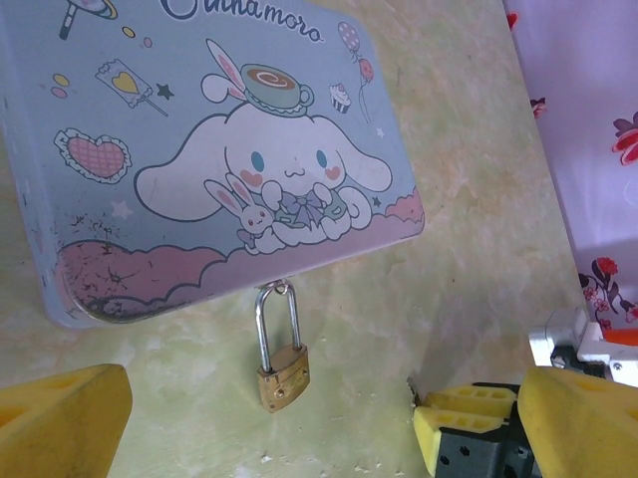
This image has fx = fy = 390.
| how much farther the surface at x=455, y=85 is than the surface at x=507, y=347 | 69 mm. |
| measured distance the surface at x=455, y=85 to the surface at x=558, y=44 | 346 mm. |
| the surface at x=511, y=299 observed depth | 423 mm. |
